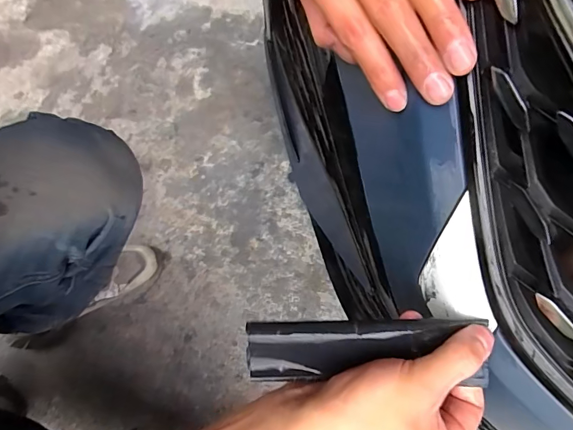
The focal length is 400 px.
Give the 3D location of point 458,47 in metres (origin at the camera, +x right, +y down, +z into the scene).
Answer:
(0.081, -0.078, 0.193)

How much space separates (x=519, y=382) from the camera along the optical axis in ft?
0.74

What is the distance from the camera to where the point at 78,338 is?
685 mm

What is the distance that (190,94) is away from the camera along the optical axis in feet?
2.90

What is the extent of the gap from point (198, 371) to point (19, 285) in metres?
0.36

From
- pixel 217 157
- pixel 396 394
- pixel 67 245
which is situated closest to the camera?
pixel 396 394

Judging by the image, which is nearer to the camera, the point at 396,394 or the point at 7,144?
the point at 396,394

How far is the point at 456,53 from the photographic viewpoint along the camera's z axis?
0.636 feet

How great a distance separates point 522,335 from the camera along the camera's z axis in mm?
214

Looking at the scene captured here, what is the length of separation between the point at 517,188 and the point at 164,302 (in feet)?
2.11

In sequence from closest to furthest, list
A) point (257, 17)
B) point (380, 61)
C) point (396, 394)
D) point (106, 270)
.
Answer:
1. point (396, 394)
2. point (380, 61)
3. point (106, 270)
4. point (257, 17)

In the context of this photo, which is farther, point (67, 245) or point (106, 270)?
point (106, 270)

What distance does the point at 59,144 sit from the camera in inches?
13.32

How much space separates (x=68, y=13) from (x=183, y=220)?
54.5cm

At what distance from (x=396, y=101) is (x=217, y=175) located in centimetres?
62.1

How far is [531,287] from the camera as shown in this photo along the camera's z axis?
0.20 m

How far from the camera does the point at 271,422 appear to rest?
0.672ft

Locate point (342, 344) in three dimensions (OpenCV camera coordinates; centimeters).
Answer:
(3.3, 7.5, 22.4)

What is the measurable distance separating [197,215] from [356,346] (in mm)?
601

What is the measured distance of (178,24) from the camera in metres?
0.94

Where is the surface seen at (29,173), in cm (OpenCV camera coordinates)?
(-19.5, -3.0, 32.1)

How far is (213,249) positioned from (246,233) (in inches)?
2.69

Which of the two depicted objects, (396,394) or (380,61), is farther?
(380,61)
